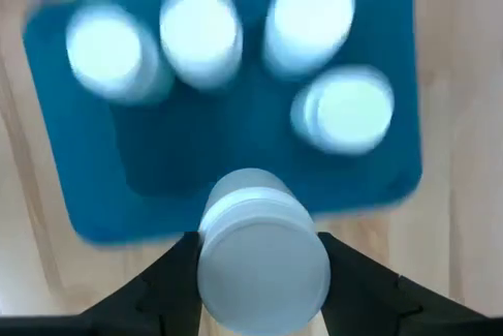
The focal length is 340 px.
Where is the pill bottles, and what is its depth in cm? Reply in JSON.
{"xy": [262, 263], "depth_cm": 8.8}
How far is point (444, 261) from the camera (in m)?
0.248
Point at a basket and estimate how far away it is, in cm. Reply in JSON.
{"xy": [236, 155], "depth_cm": 23.6}
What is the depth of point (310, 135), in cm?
18.9
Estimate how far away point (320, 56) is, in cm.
15.9
